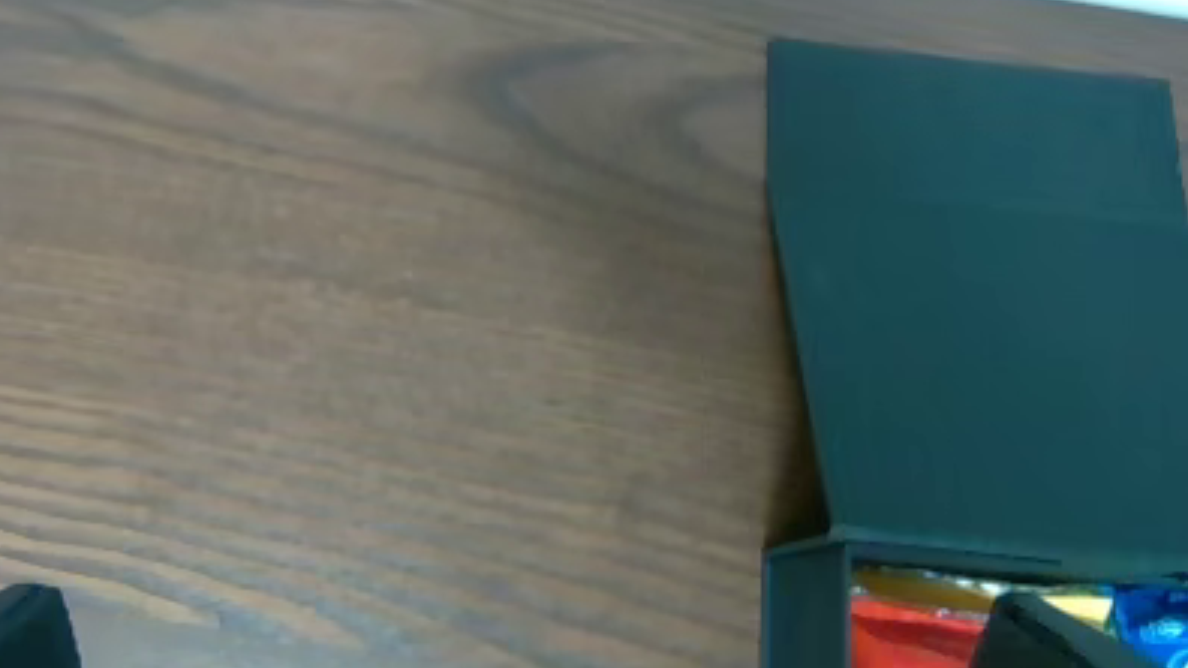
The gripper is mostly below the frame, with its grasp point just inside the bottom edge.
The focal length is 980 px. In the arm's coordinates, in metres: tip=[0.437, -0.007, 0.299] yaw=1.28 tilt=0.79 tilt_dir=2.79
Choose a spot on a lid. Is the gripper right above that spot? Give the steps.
Lid: at (1060, 419)
Going straight down, the gripper lands at: (459, 636)
Gap right in the image: about 0.224 m
Gap up in the image: about 0.079 m
Image right, in the arm's axes = (cos(yaw), sin(yaw)) = (cos(1.28), sin(1.28)) = (0.287, 0.958)
Image up, in the arm's axes = (-sin(yaw), cos(yaw)) = (-0.958, 0.287)
Move = gap right * image right + gap up * image up = 0.224 * (0.287, 0.958) + 0.079 * (-0.958, 0.287) = (-0.011, 0.237) m
New position = tip + move = (0.437, -0.007) + (-0.011, 0.237) = (0.426, 0.230) m
Distance to move = sqrt((-0.011)^2 + 0.237^2) = 0.237 m
Lined up (within 0.02 m)? 0.237 >= 0.02, so no
